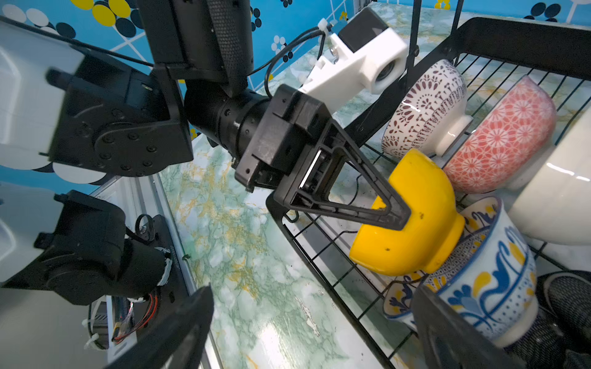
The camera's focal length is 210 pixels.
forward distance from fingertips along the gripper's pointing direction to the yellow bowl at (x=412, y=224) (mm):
51
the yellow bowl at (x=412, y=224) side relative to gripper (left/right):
right
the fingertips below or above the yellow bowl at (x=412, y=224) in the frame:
below
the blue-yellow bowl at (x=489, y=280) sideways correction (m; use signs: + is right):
0.10
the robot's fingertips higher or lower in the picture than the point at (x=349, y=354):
higher
